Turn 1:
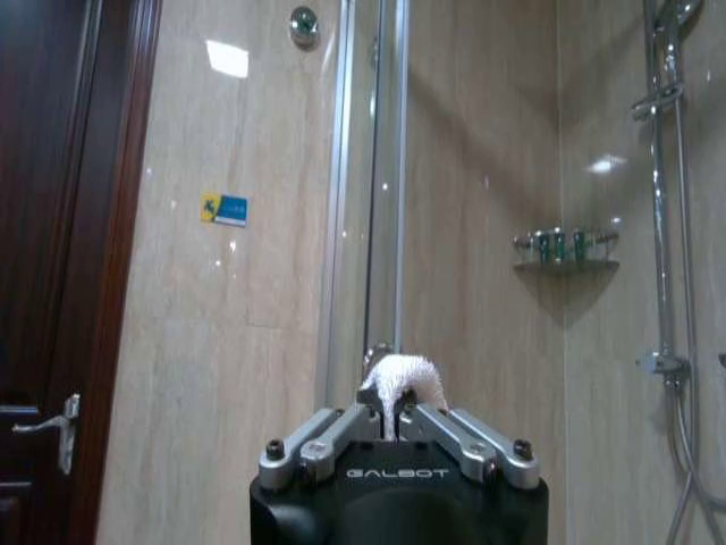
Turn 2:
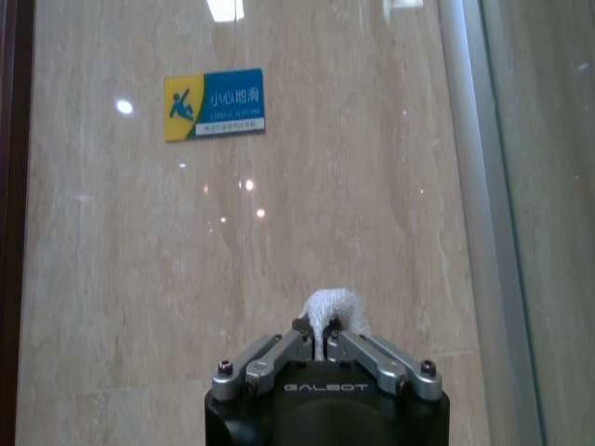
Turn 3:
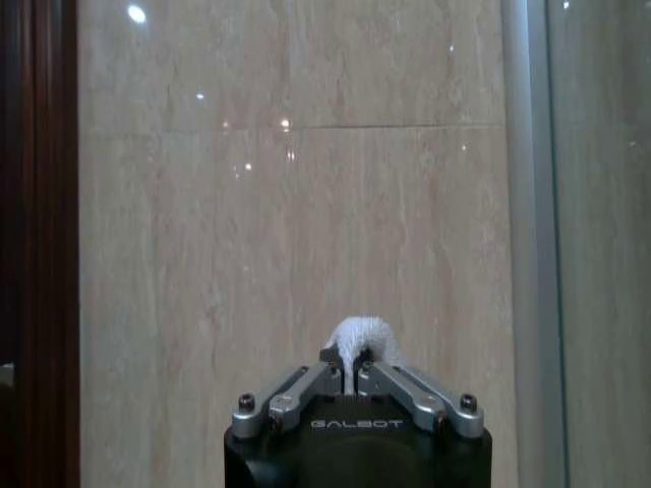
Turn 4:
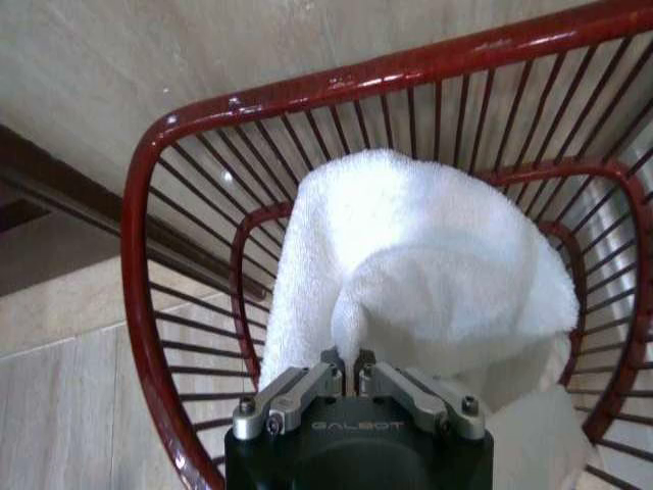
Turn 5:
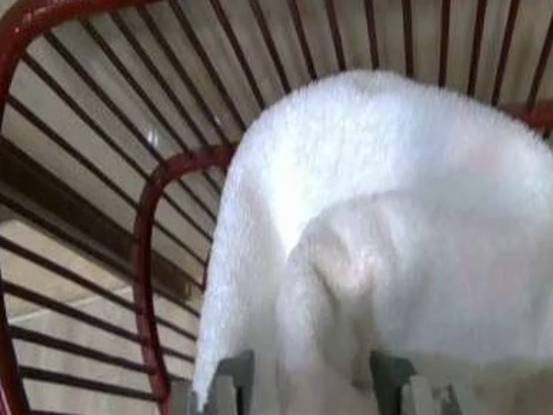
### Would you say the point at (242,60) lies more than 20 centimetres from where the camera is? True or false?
True

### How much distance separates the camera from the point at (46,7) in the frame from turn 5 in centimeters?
22.4 centimetres

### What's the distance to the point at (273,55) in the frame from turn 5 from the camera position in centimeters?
28.6 centimetres

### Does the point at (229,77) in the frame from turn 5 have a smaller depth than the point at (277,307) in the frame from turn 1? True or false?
True

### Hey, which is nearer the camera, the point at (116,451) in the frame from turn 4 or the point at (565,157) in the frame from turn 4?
The point at (565,157) in the frame from turn 4

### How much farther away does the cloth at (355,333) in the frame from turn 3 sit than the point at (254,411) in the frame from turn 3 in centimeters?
7.0 centimetres

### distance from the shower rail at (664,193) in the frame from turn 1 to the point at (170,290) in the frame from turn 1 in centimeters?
139.2 centimetres

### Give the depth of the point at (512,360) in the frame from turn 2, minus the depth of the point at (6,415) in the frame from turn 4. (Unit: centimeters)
-51.3 centimetres

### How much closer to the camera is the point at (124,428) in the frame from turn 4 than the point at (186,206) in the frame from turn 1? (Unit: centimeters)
29.3 centimetres

